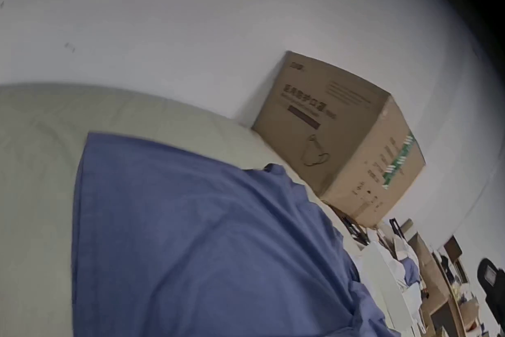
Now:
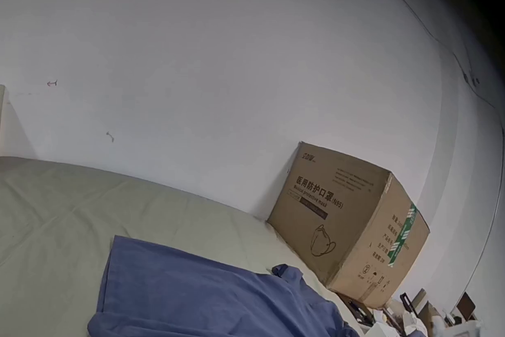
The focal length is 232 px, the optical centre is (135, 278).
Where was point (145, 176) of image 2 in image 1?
[114, 84]
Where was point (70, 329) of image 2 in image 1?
[43, 252]
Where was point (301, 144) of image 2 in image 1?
[288, 53]
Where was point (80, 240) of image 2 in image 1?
[45, 151]
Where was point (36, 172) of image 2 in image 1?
out of view
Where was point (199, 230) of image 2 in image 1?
[180, 132]
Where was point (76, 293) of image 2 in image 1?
[46, 209]
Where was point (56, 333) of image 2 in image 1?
[27, 261]
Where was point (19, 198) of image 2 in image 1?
out of view
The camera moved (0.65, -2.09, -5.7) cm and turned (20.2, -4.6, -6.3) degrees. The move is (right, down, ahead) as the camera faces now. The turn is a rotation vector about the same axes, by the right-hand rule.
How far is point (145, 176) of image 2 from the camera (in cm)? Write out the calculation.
In image 1: (114, 84)
Lens distortion: too large to triangulate
Depth ≈ 106.4 cm
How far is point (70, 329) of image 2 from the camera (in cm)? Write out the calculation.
In image 1: (43, 252)
Lens distortion: too large to triangulate
Depth ≈ 29.0 cm
